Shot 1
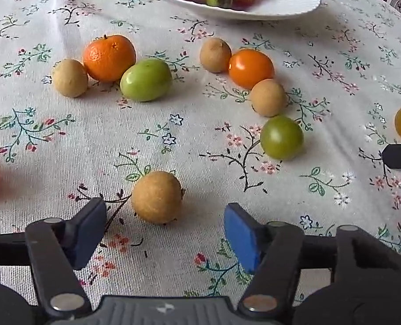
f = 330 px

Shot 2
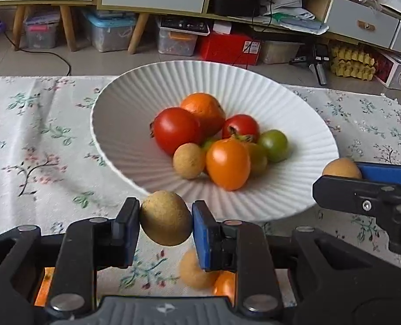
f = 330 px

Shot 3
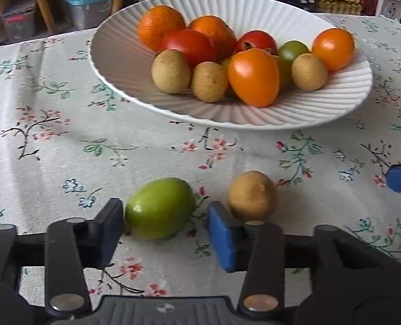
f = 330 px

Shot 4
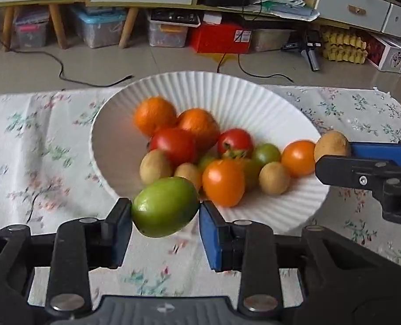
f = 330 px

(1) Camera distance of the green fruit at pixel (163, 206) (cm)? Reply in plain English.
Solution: The z-distance from the camera to the green fruit at pixel (163, 206) is 14.4 cm.
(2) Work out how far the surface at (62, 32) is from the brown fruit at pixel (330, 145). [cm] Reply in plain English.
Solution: As the crow flies, the surface at (62, 32) to the brown fruit at pixel (330, 145) is 111.3 cm.
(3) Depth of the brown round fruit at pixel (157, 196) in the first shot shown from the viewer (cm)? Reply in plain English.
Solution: From where the picture was taken, the brown round fruit at pixel (157, 196) in the first shot shown is about 15.2 cm away.
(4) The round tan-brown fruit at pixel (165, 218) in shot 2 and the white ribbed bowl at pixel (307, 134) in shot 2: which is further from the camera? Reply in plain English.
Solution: Checking the round tan-brown fruit at pixel (165, 218) in shot 2 against the white ribbed bowl at pixel (307, 134) in shot 2, the farther from the camera turns out to be the white ribbed bowl.
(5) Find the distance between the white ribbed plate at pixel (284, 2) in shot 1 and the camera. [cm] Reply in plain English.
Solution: The estimated depth of the white ribbed plate at pixel (284, 2) in shot 1 from the camera is 31.0 cm.
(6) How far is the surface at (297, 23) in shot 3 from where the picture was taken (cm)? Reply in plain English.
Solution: The distance between the lens and the surface at (297, 23) in shot 3 is 27.9 cm.
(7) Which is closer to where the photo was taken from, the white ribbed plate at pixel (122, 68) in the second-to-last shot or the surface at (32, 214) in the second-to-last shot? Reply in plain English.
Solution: The nearer to the camera, of the white ribbed plate at pixel (122, 68) in the second-to-last shot and the surface at (32, 214) in the second-to-last shot, is the surface at (32, 214) in the second-to-last shot.
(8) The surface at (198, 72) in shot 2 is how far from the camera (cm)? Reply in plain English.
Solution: In camera coordinates, the surface at (198, 72) in shot 2 has a depth of 33.9 cm.
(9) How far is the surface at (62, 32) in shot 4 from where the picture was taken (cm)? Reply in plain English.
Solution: The camera sees the surface at (62, 32) in shot 4 at a depth of 103.8 cm.
